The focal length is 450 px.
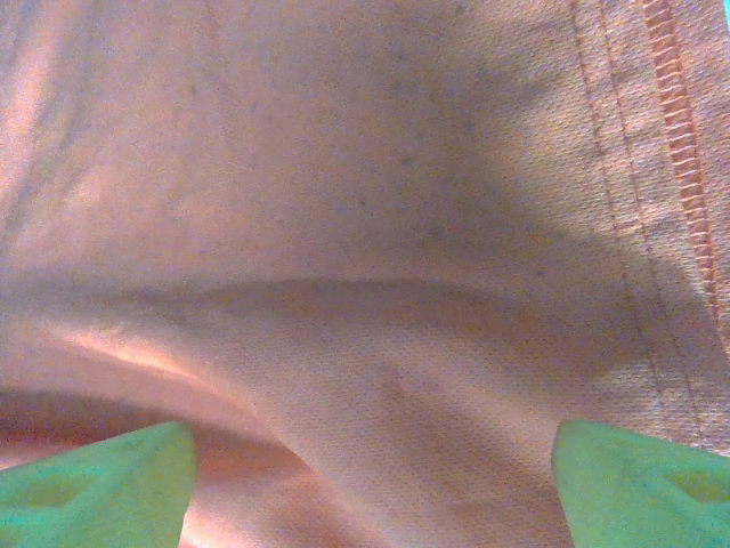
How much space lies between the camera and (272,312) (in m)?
0.157

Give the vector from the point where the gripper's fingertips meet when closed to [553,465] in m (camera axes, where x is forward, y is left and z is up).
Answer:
(0.001, -0.038, -0.005)

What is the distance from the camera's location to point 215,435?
17.2 cm

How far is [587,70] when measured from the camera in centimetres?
11.5

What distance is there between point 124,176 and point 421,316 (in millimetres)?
129

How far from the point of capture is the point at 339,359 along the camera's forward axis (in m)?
0.149

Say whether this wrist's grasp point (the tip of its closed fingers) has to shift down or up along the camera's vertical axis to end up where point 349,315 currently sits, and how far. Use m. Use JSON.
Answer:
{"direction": "up", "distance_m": 0.023}

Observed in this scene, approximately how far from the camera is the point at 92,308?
189mm

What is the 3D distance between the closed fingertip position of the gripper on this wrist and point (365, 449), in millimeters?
60

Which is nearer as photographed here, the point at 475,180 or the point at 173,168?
the point at 475,180

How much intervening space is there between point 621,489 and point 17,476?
9.5 cm

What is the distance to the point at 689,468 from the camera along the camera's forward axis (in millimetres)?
71

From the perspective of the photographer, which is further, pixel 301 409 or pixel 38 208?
pixel 38 208

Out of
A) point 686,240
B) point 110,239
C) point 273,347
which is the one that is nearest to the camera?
point 686,240

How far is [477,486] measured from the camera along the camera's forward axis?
13.7 cm

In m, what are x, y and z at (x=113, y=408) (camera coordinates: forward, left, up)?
(0.190, 0.109, -0.056)

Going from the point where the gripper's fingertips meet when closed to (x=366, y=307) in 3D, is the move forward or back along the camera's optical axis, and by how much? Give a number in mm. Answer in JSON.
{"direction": "forward", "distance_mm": 51}

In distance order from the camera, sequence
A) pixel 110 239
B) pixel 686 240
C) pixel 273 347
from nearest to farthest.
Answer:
1. pixel 686 240
2. pixel 273 347
3. pixel 110 239

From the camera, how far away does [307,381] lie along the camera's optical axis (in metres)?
0.154

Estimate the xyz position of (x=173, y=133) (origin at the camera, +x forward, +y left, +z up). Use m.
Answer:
(0.164, 0.071, 0.054)

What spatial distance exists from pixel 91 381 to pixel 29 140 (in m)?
0.109

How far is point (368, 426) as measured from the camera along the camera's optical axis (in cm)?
14.8

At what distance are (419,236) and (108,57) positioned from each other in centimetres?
14.2

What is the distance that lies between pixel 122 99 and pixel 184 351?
100 mm

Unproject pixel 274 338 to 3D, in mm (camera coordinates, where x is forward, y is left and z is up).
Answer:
(157, 32, -21)

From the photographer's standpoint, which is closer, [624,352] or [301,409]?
[624,352]

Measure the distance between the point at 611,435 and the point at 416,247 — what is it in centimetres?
7.3
